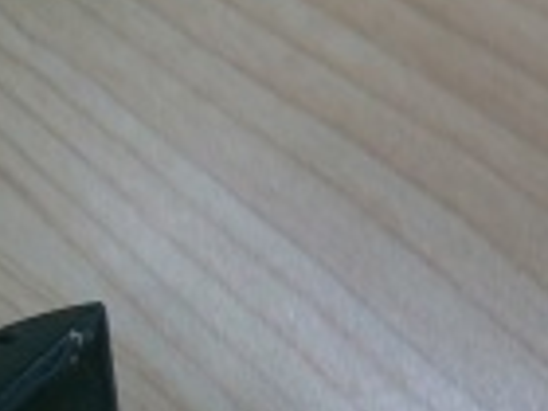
### Distance from camera to pixel (381, 315): does it exceed 30 centimetres? Answer yes or no.
no

### 30 centimetres: is pixel (205, 95) farther than that from the camera? Answer yes or no.
no

### distance from camera to pixel (64, 64)? I need it in cm. No need to be exact. Don't use digits.
fifteen centimetres

### Is it pixel (91, 385) or pixel (197, 162) that's farther from the camera?
pixel (197, 162)

### Say the depth of pixel (487, 197). I need it in cm. No need to be exact. Don't use digits.
twelve centimetres

### Give me the range from the camera to pixel (295, 268). I need it in cm. No need to be exact. Don't use digits.
twelve centimetres

